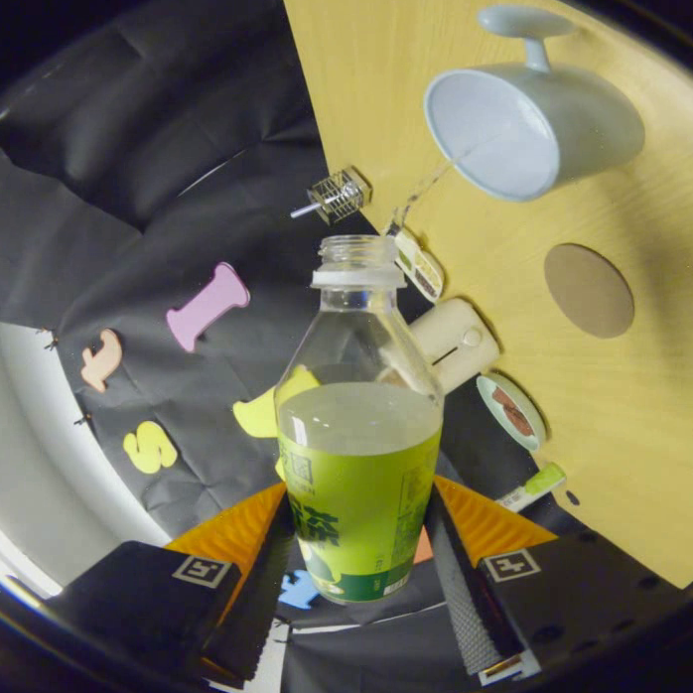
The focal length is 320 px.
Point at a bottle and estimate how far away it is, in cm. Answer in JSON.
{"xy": [358, 398], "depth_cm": 9.3}
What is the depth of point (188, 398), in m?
0.88
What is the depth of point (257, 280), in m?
0.82
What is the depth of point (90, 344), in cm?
89.2
